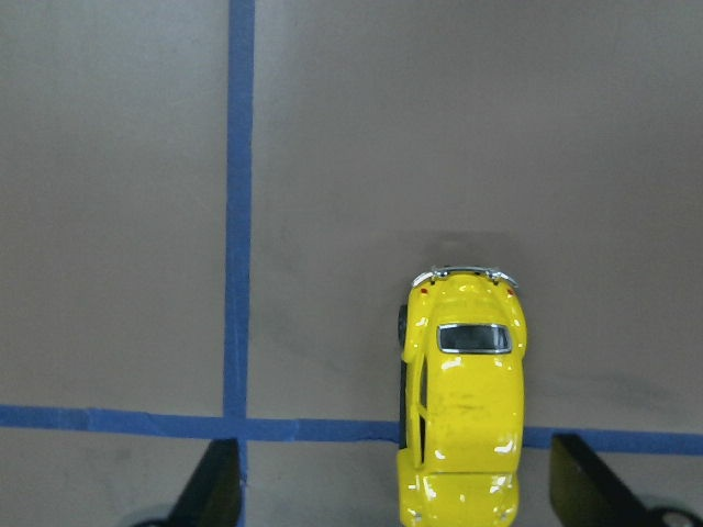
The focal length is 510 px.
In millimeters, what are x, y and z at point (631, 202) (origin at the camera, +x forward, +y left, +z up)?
(209, -114, 25)

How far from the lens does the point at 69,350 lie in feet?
0.708

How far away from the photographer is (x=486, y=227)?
0.211m

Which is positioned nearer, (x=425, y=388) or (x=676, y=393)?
(x=425, y=388)

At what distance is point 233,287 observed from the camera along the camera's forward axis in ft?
0.699

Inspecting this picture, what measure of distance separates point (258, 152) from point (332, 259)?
0.174ft

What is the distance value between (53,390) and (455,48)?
0.220m

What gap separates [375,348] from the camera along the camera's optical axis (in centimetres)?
21.7

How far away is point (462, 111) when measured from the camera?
205 millimetres

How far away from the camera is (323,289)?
8.40 inches

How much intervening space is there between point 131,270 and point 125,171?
0.041 metres

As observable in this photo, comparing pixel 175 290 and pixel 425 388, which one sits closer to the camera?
pixel 425 388

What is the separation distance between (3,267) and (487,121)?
0.683ft

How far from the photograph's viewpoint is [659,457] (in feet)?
0.727

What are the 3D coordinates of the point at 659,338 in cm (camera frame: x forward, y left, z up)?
(21.6, -12.9, -3.2)

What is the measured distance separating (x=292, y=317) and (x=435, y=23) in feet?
0.433

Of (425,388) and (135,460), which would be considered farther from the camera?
(135,460)

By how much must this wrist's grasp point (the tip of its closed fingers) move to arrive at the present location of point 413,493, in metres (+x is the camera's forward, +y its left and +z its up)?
(0.035, -0.011, -0.030)

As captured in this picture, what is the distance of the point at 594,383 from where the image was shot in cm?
21.8

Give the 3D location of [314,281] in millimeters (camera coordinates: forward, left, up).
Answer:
(213, 16, -8)

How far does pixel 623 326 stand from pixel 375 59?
0.496 feet

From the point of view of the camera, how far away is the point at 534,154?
20.7 centimetres

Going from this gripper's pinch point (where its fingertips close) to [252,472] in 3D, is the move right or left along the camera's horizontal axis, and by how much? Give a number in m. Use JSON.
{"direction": "left", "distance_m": 0.056}

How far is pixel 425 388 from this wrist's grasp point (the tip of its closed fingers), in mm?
34

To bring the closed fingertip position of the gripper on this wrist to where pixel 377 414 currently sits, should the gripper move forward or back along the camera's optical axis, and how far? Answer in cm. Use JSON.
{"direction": "forward", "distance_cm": 6.0}
